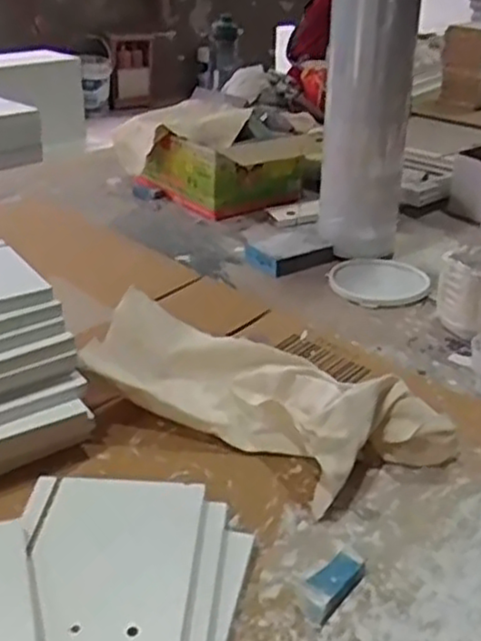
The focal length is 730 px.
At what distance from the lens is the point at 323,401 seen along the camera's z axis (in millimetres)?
619

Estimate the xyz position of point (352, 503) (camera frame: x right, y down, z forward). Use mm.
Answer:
(87, 141, 571)

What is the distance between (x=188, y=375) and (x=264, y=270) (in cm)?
28.3

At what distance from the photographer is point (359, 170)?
3.105 ft

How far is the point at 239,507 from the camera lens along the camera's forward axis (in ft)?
1.871

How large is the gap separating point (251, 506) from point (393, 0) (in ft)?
1.903

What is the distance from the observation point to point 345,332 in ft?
2.731

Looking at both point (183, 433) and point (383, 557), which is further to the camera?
point (183, 433)

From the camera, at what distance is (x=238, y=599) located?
0.491m

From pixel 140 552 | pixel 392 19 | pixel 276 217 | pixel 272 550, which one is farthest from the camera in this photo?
pixel 276 217

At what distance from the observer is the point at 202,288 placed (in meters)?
0.904

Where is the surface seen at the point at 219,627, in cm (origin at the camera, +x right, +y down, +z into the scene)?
(-1.2, 18.9, 46.4)

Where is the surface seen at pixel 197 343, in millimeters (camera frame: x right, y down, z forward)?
(-40, 21, 698)

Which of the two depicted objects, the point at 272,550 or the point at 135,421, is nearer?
the point at 272,550

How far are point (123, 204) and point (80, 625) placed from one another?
0.811 metres

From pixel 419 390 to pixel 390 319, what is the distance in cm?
17.9

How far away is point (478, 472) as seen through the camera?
1.955ft

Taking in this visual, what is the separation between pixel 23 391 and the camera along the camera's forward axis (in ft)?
1.909

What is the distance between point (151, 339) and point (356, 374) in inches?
8.08

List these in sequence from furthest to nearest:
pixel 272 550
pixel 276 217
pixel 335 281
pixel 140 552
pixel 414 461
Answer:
pixel 276 217, pixel 335 281, pixel 414 461, pixel 272 550, pixel 140 552

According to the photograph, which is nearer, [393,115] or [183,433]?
[183,433]

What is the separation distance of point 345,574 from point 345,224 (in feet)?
1.926

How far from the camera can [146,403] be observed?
0.646m
